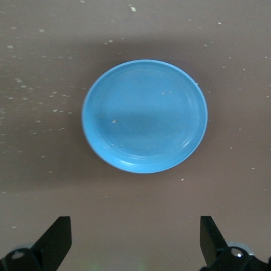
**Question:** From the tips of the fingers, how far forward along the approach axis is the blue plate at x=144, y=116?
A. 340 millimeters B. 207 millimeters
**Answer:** B

